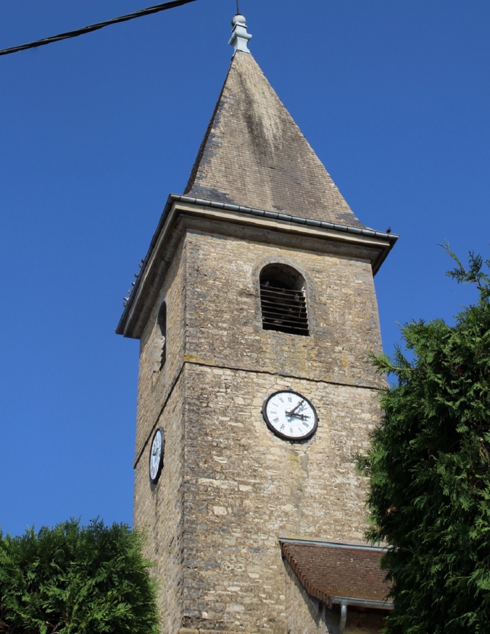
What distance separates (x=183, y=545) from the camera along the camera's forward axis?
11352 mm

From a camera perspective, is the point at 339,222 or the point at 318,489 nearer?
the point at 318,489

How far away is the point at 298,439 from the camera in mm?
12789

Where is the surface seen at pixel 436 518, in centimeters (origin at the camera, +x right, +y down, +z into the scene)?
(153, 160, 720)

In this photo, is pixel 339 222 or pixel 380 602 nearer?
pixel 380 602

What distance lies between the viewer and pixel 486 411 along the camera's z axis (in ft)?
23.4

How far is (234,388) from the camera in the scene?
42.7ft

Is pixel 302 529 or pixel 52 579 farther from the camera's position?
pixel 302 529

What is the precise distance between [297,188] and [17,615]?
9632 millimetres

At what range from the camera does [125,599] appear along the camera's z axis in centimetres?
944

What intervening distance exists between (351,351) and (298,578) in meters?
4.29

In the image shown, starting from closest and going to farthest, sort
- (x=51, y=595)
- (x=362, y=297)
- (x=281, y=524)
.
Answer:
(x=51, y=595) < (x=281, y=524) < (x=362, y=297)

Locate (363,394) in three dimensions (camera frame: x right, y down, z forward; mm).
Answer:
(1787, 1175, 13625)

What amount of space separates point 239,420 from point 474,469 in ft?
19.7

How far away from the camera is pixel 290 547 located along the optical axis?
38.0ft

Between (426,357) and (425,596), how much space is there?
1920 millimetres

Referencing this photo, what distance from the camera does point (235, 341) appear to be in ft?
44.3

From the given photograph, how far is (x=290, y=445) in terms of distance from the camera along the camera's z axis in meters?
12.7

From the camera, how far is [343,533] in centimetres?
1209

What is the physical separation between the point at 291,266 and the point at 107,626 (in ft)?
24.2

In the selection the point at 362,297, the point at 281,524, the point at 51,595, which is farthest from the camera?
the point at 362,297

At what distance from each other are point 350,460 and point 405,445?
5007mm

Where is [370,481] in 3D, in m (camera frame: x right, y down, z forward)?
(1.14, 1.49, 8.16)
